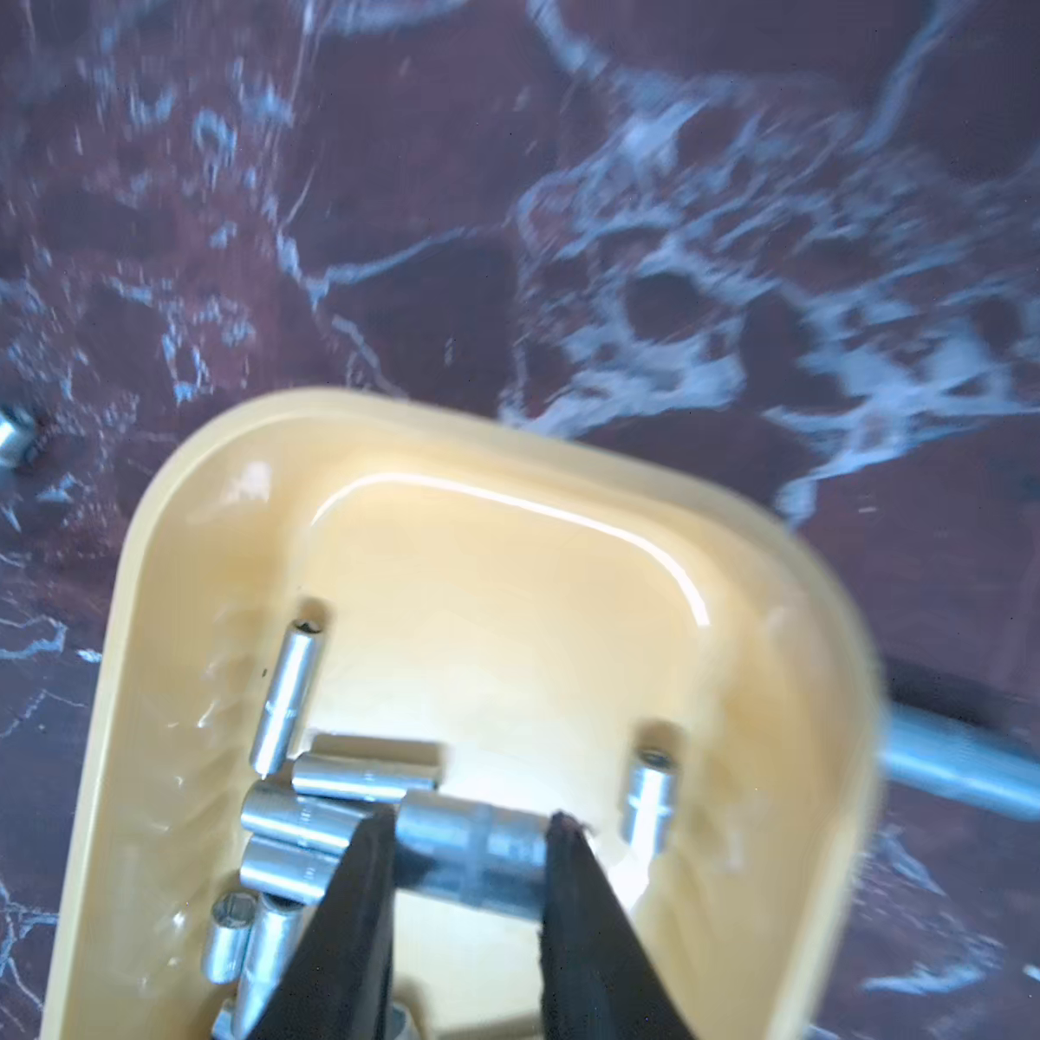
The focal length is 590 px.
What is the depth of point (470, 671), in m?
0.19
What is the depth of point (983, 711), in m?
0.17
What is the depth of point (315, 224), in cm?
18.9
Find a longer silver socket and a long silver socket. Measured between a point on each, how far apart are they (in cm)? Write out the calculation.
Longer silver socket: pixel (329, 777), depth ~ 18.8 cm
Long silver socket: pixel (300, 647), depth ~ 18.8 cm
Difference in the image plane ~ 4.0 cm
Depth difference = 18.8 - 18.8 = 0.0 cm
Straight-line distance = sqrt(difference in the image plane**2 + depth difference**2) = sqrt(4.0**2 + 0.0**2) = 4.0 cm
